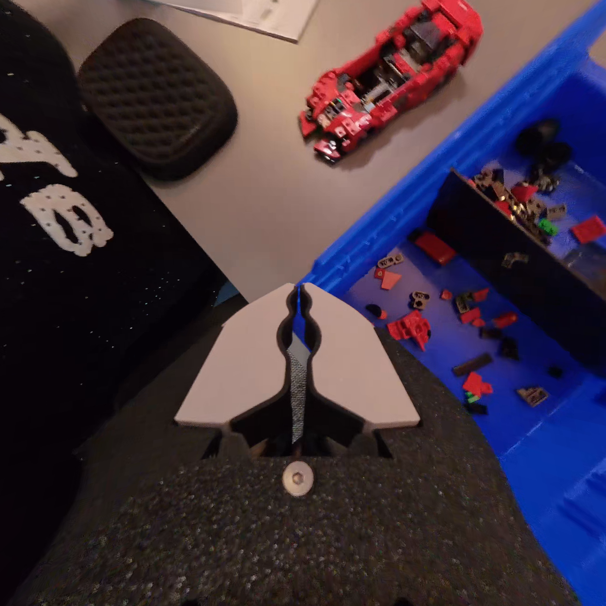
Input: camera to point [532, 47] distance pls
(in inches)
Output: 9.6 in
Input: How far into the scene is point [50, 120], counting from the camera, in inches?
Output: 8.0 in
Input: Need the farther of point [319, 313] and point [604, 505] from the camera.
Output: point [604, 505]
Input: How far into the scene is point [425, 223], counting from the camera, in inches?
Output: 9.2 in
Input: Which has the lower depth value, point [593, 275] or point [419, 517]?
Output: point [419, 517]
